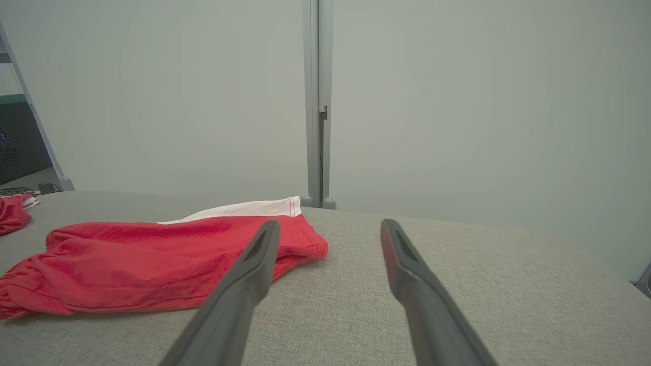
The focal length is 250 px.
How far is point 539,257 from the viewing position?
314 millimetres

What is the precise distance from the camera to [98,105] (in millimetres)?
756

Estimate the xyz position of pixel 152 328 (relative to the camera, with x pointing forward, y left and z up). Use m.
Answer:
(0.209, 0.147, -0.106)

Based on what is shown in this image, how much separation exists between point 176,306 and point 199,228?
0.372 ft

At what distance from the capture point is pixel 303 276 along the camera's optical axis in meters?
0.267

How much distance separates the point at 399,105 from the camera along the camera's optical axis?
1.991ft

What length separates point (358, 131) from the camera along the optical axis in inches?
25.71

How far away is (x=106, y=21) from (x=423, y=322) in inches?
39.21

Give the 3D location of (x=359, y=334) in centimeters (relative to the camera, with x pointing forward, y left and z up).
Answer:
(20.9, -2.8, -10.9)

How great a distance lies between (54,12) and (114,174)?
487 mm

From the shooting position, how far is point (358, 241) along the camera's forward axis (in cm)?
33.4

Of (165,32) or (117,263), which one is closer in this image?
(117,263)

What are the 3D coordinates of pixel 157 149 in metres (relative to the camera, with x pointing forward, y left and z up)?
(0.790, 0.535, 0.173)

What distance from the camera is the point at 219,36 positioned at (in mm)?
618

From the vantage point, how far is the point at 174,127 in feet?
2.447

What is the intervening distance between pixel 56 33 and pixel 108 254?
91.6cm

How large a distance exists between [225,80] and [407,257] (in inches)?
28.97

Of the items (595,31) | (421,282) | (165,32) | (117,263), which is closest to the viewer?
(421,282)

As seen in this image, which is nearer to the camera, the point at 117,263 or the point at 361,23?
the point at 117,263

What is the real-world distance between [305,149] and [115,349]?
58.9 cm

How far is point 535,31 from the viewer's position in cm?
49.2

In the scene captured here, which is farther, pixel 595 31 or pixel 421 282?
pixel 595 31

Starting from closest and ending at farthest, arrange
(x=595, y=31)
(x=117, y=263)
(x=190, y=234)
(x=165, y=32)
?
(x=117, y=263) → (x=190, y=234) → (x=595, y=31) → (x=165, y=32)
